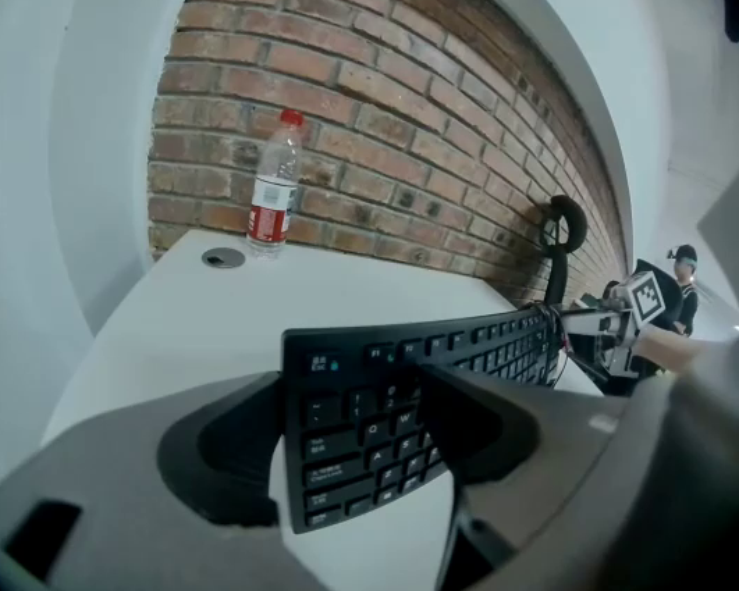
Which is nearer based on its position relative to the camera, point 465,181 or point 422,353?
point 422,353

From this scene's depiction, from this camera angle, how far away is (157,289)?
0.18m

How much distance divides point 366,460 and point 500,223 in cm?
65.7

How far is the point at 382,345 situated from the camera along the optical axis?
103 millimetres

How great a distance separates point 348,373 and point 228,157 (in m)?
0.38

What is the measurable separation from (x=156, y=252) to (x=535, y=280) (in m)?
1.27

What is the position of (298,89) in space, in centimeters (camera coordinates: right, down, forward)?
(-10.6, -32.7, 23.2)

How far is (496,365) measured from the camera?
146 millimetres

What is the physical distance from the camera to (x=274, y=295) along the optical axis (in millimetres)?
255

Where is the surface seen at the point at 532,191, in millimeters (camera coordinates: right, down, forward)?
(512, -305, 526)

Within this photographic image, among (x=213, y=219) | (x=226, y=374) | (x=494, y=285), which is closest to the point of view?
(x=226, y=374)

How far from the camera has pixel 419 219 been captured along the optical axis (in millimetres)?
453

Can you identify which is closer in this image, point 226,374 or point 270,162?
point 226,374

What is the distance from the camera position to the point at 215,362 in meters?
0.15

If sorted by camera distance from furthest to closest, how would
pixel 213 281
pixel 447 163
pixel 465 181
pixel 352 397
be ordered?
pixel 465 181 > pixel 447 163 > pixel 213 281 > pixel 352 397

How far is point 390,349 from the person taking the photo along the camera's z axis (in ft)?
0.34

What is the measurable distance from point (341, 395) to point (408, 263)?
449 mm

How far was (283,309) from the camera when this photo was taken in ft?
0.79

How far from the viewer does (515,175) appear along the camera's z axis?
18.60 inches

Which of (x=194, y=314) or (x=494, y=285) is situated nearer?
(x=194, y=314)

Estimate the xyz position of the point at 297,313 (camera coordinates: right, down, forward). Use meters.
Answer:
(-0.086, 0.023, 0.244)

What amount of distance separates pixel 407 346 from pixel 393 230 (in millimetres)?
381

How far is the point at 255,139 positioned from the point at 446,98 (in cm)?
37.5
